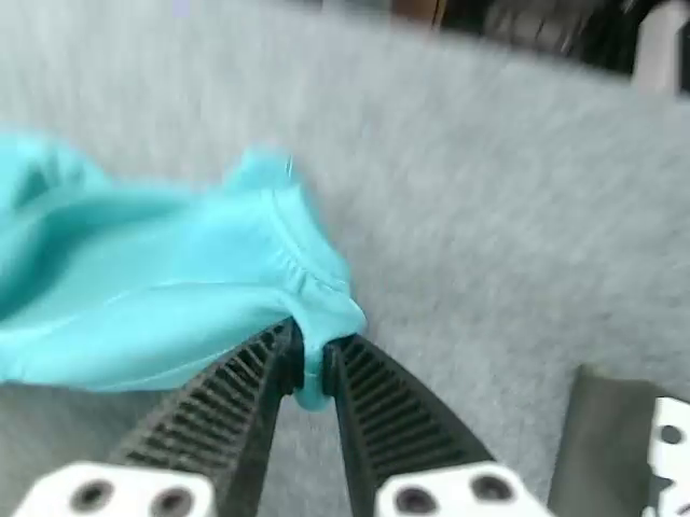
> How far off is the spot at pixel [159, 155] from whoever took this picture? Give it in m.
Looks like 0.334m.
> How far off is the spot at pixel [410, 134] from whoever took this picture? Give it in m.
Looks like 0.327m.
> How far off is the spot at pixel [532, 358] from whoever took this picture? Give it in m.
Looks like 0.284m.
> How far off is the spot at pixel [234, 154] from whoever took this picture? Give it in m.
Looks like 0.330m.
